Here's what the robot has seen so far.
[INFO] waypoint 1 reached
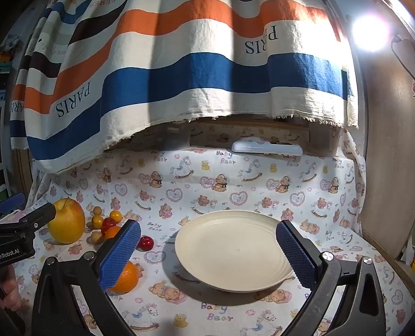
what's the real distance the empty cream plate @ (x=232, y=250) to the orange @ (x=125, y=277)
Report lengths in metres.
Around 0.167 meters.
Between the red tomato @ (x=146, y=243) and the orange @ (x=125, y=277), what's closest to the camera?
The orange.
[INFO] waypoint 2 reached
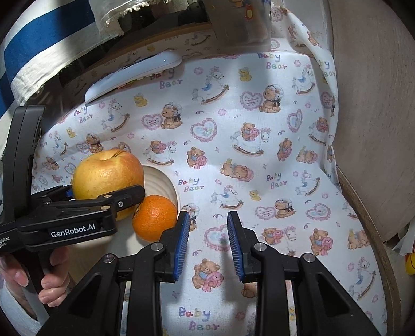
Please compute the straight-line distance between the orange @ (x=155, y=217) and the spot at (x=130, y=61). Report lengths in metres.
Around 0.287 meters.
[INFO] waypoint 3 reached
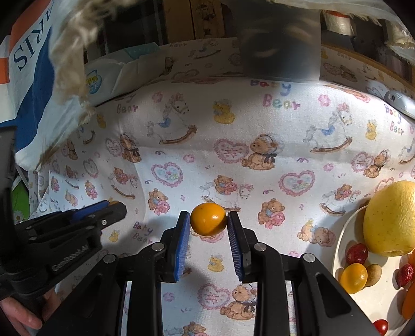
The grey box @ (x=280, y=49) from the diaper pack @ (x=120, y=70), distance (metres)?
Around 0.138 meters.
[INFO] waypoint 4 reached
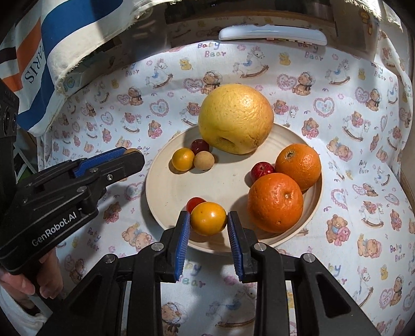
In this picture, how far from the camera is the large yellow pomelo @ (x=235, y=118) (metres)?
Around 0.157 meters.
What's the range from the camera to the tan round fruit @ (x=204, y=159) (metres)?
Around 0.189 meters.
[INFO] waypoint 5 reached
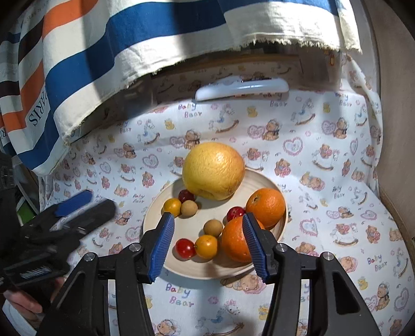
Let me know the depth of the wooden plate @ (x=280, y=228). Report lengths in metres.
Around 0.170 meters.
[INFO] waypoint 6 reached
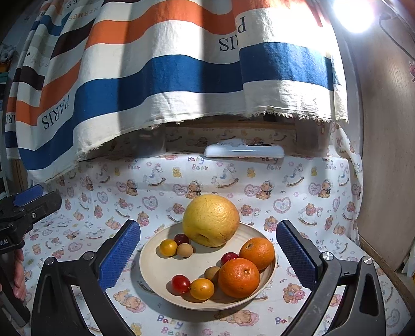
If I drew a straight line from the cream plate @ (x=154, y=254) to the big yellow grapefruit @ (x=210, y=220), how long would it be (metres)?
Around 0.108 meters.
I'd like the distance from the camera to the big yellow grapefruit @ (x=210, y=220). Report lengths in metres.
Around 0.222 meters.
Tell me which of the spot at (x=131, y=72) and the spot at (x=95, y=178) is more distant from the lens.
The spot at (x=95, y=178).
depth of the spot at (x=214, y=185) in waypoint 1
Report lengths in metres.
Around 0.324 meters.
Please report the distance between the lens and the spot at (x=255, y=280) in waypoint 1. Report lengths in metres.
Around 0.172 meters.
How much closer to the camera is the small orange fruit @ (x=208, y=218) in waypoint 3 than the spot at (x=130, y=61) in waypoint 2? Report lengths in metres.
0.125 meters.
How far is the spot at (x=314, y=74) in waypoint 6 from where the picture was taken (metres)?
Around 0.179 meters.
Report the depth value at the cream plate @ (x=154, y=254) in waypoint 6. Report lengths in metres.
Around 0.222 meters.
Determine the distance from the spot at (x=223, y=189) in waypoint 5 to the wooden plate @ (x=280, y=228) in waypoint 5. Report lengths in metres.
Around 0.089 meters.
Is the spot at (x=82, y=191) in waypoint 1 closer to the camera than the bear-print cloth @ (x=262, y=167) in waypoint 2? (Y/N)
N.
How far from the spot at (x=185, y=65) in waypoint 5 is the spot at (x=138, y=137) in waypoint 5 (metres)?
Around 0.211 meters.
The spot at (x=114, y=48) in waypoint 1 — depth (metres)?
Around 0.185 meters.
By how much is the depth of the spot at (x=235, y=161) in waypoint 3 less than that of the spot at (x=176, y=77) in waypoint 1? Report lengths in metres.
0.103 meters.
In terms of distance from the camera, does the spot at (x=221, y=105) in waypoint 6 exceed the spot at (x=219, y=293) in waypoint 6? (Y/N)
Y.
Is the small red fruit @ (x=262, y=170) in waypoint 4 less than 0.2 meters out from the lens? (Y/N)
Y.
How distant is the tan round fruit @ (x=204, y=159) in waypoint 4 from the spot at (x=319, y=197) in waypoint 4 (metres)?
Around 0.131 meters.
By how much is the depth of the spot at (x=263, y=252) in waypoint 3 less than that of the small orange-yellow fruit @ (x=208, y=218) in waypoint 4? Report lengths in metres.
0.044 meters.
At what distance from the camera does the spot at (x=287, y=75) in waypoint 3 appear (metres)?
Around 0.101 meters.
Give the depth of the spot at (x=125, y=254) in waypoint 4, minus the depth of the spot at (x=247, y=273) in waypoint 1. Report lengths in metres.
-0.045 meters.
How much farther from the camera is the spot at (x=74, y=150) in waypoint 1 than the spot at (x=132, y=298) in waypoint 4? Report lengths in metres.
0.231 meters.
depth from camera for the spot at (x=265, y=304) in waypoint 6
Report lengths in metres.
Around 0.135 meters.
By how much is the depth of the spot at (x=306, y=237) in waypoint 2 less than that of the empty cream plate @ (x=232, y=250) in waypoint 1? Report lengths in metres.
0.093 meters.
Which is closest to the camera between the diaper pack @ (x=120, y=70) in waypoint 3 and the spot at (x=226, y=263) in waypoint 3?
The diaper pack @ (x=120, y=70) in waypoint 3.
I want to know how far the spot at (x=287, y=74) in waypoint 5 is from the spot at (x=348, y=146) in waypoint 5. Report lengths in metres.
Around 0.191 meters.
